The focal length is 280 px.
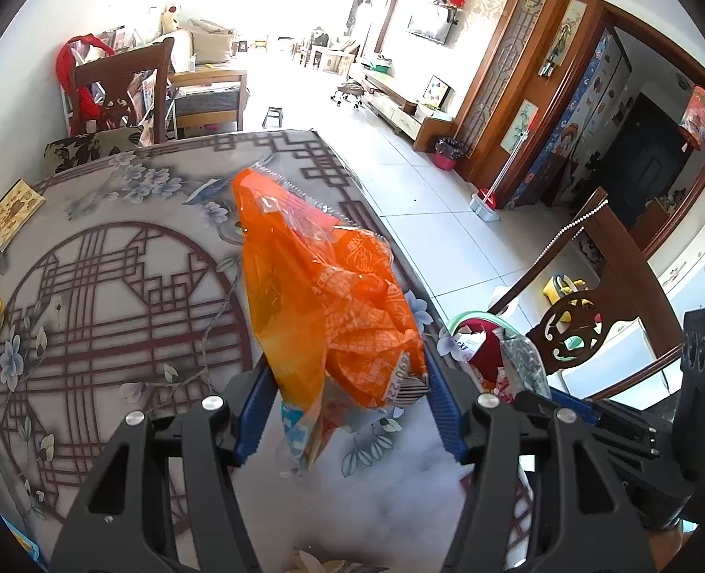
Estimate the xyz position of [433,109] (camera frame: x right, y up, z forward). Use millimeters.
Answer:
(798, 1709, 2285)

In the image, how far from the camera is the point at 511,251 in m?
1.86

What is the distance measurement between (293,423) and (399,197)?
1.91 metres

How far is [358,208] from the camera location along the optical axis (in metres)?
0.45

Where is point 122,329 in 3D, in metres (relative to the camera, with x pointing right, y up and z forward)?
(-0.261, -0.053, 0.240)

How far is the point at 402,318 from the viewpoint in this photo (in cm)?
11.0

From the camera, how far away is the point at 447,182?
7.182 ft

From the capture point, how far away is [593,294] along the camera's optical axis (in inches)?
18.12

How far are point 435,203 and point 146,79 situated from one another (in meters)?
2.05

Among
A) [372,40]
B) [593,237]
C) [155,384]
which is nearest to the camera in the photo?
[155,384]

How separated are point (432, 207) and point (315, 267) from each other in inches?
77.33

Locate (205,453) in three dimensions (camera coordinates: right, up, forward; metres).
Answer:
(-0.036, -0.042, 0.055)

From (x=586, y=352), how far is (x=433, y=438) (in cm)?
48.6

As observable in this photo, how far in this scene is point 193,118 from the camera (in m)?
1.53

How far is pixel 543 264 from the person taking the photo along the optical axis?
1.854 ft

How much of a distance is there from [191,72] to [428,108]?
81.65 inches

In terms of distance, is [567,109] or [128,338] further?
[567,109]

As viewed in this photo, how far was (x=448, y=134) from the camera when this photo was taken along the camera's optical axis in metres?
2.32

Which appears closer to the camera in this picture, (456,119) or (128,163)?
(128,163)

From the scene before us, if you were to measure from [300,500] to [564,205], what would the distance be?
3.94m

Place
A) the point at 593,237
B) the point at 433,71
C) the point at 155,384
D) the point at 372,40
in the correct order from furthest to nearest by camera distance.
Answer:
the point at 372,40 > the point at 433,71 > the point at 593,237 > the point at 155,384

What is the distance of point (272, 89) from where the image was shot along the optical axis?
2637 mm

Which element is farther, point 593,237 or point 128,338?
point 593,237
